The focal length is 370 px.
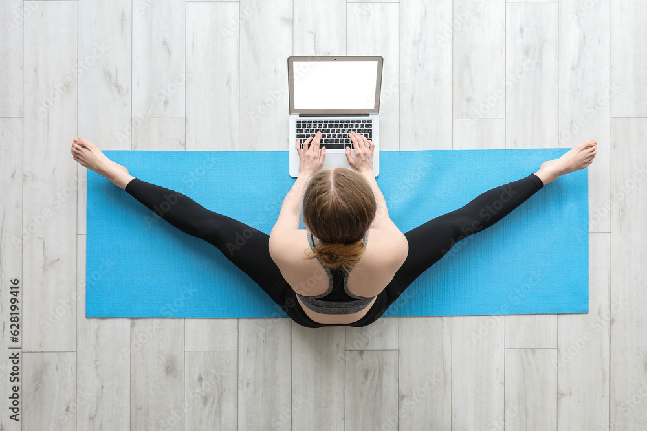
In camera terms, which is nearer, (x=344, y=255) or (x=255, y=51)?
(x=344, y=255)

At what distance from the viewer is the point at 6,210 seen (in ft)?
4.75

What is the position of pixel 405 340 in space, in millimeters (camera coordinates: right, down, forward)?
(321, 485, 1452)

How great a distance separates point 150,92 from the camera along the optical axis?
1.46m

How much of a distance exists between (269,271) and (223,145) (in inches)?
21.3

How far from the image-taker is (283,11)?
1463 mm

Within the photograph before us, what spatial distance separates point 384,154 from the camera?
1.45 meters

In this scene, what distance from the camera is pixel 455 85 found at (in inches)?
58.3

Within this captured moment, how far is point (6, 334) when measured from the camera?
144cm

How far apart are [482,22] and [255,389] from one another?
1.69m

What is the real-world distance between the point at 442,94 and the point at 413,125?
0.17 m

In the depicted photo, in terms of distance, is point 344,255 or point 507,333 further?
point 507,333

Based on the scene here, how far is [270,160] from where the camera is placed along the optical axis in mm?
1451

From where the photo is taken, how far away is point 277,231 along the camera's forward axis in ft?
3.44

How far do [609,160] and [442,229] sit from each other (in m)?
0.79

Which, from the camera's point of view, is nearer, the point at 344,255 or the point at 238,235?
the point at 344,255

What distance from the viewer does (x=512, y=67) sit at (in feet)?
4.87

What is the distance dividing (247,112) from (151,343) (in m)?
0.97

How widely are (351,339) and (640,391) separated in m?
1.17

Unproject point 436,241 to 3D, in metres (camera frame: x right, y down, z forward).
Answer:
(0.40, 0.09, 1.31)

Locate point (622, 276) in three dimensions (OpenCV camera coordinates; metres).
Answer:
(1.19, 0.24, 1.49)
